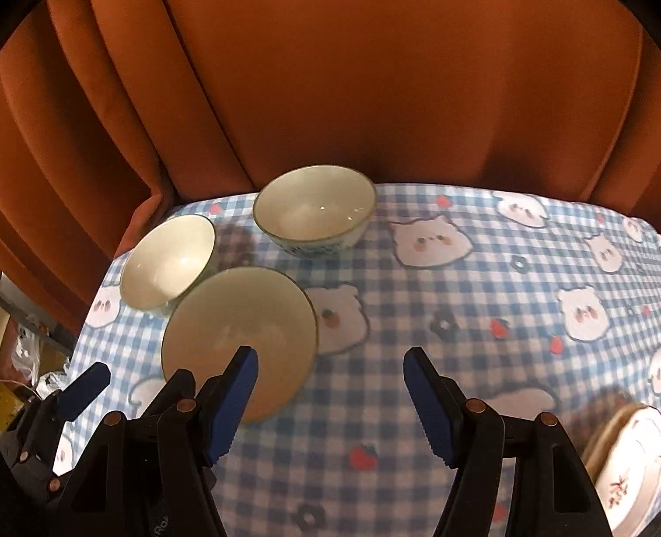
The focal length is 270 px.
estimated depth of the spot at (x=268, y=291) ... 211 mm
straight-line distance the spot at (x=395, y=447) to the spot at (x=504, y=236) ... 286 mm
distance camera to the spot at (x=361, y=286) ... 279 mm
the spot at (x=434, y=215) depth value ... 334 mm
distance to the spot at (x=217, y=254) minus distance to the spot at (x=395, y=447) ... 65 mm
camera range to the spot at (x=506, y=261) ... 278 mm
